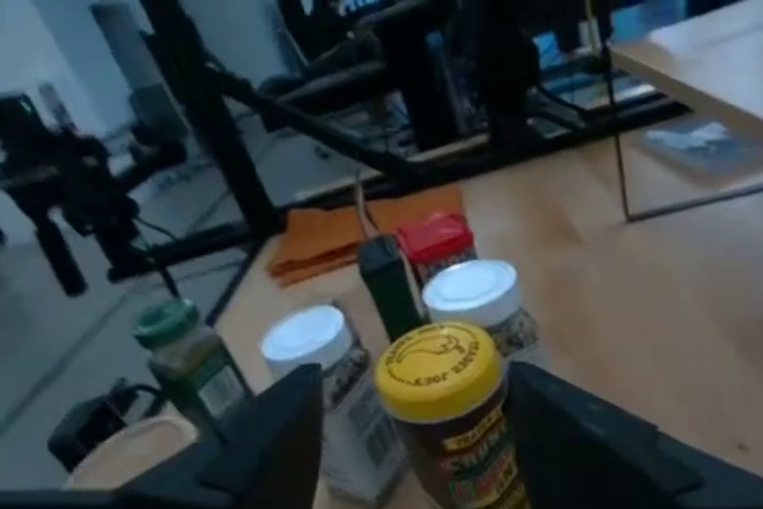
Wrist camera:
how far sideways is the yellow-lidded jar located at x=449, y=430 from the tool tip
0.8 in to the right
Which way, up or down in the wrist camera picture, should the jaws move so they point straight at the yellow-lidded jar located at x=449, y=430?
down
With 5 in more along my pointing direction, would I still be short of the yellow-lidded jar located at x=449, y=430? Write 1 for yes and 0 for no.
0
